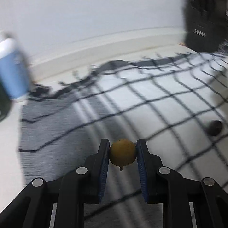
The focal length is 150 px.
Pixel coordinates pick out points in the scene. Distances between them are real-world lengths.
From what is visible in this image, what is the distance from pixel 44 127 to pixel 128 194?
0.532 feet

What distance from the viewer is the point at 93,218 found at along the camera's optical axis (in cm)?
13.6

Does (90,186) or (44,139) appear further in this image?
(44,139)

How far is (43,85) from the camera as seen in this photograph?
0.305 metres

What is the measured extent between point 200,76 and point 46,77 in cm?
37.6

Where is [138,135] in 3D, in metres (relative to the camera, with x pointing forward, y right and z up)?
(0.211, 0.036, -0.031)

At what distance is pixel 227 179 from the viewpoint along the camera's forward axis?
0.480 feet

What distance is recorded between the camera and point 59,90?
27.5cm

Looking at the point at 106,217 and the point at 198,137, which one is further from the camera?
the point at 198,137

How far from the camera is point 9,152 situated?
0.641 feet

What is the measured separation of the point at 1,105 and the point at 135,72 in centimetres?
29.3

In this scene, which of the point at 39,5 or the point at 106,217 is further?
the point at 39,5

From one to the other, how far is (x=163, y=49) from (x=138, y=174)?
0.385m

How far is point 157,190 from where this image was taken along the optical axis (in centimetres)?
6.6

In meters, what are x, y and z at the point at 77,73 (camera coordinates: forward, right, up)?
(0.327, -0.085, 0.093)

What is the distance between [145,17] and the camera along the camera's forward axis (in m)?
0.348

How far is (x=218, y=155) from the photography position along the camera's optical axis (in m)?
0.173
